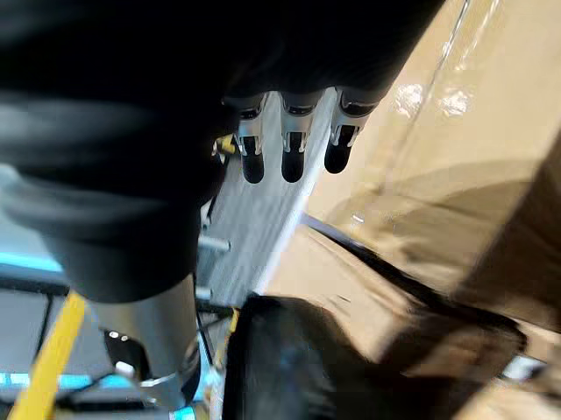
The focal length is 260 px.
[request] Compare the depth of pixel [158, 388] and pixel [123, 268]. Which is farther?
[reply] Pixel [158, 388]
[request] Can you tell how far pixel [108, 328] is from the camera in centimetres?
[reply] Approx. 8 centimeters
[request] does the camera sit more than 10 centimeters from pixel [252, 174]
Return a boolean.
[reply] True
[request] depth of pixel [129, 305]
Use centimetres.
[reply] Approx. 7 centimeters
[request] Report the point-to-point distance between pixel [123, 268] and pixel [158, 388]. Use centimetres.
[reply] Approx. 6 centimeters
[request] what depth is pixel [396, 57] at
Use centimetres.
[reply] Approx. 8 centimeters
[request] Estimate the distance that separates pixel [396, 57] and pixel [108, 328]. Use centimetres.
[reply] Approx. 11 centimeters
